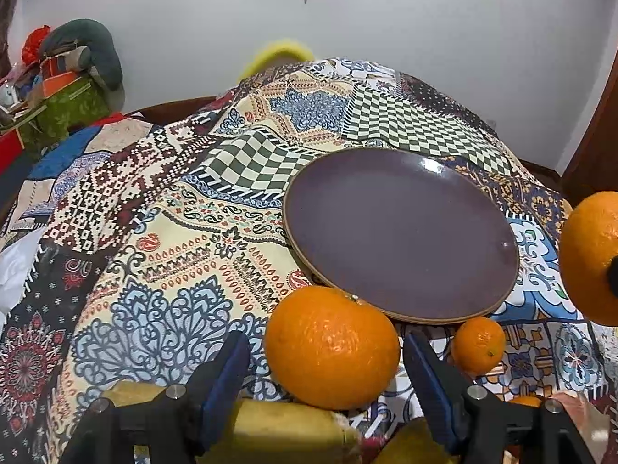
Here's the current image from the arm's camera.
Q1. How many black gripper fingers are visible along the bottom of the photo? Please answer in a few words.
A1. Two gripper fingers

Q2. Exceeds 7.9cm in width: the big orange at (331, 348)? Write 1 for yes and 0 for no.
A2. 0

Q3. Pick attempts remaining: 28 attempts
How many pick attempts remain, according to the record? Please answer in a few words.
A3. 28 attempts

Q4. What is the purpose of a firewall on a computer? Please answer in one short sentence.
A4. A firewall monitors network traffic and blocks connections that are not permitted.

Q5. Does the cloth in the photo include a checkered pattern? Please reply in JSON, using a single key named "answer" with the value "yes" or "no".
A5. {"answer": "yes"}

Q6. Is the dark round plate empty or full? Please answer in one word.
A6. Empty

